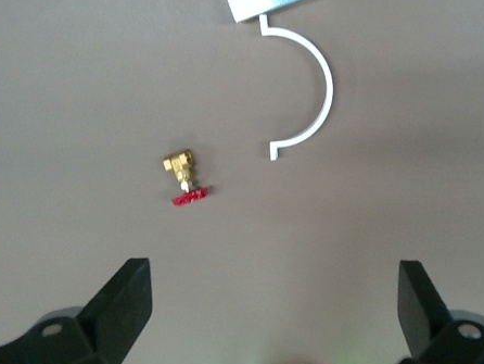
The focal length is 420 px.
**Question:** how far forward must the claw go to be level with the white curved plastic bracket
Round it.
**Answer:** The forward distance from the fingertips along the gripper's axis to the white curved plastic bracket is 40 cm.

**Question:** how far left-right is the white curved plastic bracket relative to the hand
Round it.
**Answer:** Measured left/right from the fingertips, the white curved plastic bracket sits 3 cm left.

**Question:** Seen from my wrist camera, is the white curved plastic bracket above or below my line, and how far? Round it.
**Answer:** Relative to where the jaws point in the wrist view, the white curved plastic bracket is 15 cm up.

